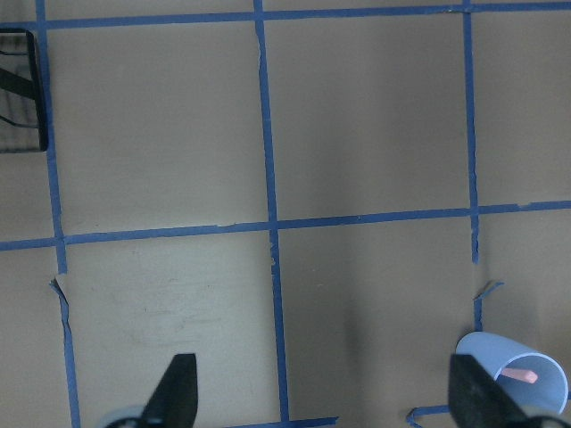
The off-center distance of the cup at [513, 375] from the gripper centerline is 22.4 centimeters to the right.
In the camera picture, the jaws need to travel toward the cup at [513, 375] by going down.
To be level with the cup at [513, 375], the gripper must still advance 25.9 centimeters.
